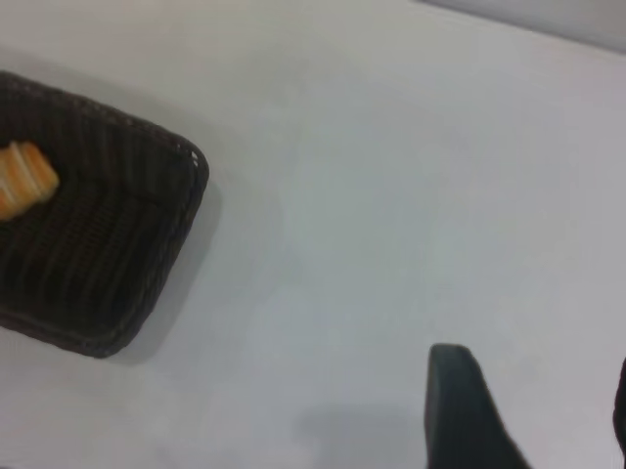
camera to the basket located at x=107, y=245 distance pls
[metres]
0.562m
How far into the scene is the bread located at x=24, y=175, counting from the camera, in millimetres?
534mm
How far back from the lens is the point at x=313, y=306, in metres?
0.572m
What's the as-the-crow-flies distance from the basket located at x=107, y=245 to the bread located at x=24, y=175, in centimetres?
9.3cm
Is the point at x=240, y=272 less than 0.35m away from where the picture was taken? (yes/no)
No
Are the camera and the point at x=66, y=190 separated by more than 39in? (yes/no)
No
